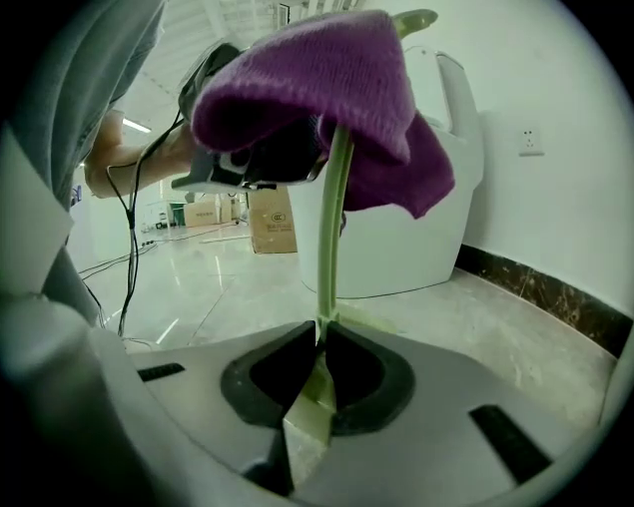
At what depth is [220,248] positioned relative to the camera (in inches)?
32.61

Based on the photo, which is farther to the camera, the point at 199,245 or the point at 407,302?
the point at 199,245

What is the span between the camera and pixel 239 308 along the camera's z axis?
31.3 centimetres

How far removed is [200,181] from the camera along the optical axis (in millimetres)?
94

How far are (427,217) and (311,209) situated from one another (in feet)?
0.860

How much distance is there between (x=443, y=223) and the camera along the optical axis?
296 millimetres

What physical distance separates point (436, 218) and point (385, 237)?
142 millimetres

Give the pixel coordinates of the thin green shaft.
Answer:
(332,228)

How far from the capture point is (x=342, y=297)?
350 millimetres

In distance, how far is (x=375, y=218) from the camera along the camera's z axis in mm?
279

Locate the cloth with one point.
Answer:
(326,88)

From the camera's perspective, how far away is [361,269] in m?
0.323

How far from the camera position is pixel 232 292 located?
0.374 m

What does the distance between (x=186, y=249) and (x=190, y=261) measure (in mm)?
374

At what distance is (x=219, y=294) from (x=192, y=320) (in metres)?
0.111

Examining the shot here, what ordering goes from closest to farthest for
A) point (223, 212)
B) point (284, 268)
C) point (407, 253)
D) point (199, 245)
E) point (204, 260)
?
point (407, 253) < point (284, 268) < point (204, 260) < point (199, 245) < point (223, 212)

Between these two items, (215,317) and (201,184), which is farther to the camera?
(215,317)

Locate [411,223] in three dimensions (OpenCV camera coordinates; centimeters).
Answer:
(20.5, -6.5, 28.9)

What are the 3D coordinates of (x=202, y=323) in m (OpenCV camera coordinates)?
(-0.241, 0.149, 0.254)
